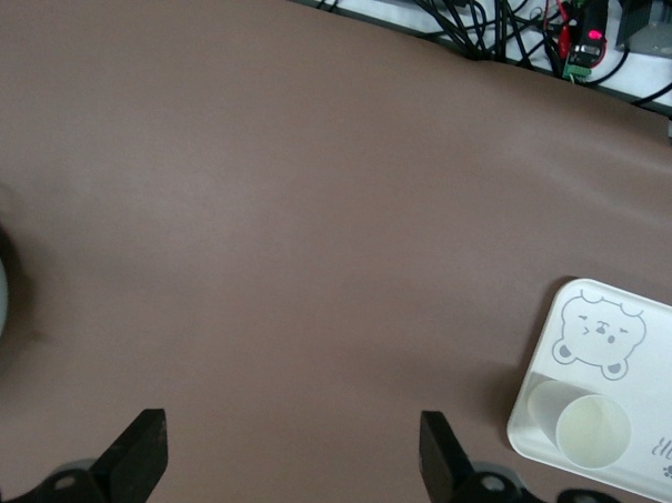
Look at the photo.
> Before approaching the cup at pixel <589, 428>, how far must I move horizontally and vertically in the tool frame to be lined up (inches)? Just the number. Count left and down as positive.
(-11.4, 4.9)
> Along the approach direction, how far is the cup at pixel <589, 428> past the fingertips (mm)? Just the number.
269
